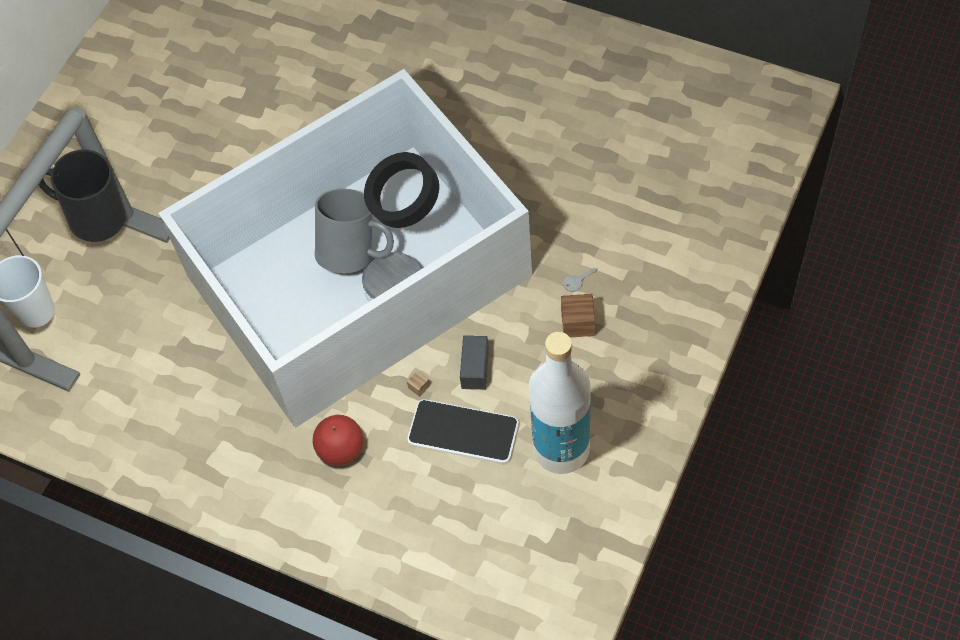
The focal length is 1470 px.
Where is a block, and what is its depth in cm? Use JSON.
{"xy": [474, 362], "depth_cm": 200.1}
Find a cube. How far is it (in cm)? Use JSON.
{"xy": [418, 383], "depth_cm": 200.9}
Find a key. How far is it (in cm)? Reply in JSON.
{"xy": [576, 281], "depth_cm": 209.2}
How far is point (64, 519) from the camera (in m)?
1.506
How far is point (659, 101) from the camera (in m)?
2.238
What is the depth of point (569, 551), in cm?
190.4
